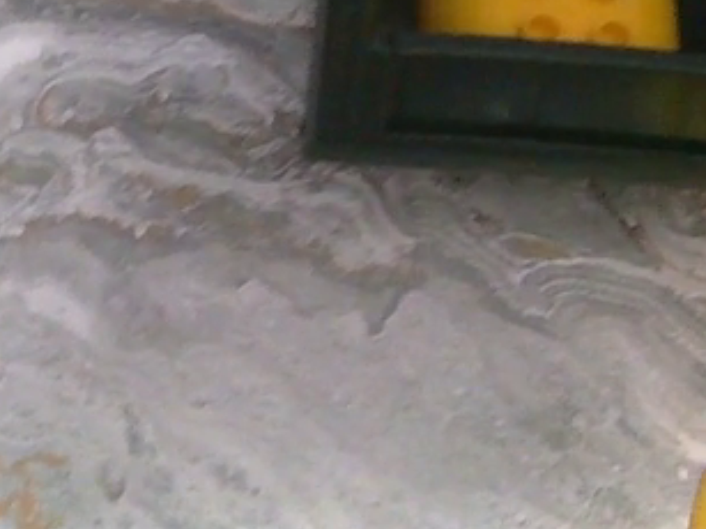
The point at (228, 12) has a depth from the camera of 213 millimeters.
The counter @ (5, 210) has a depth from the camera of 194 millimeters.
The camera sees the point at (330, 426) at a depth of 194 millimeters.
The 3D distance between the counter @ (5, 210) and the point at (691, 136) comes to 145 millimeters.
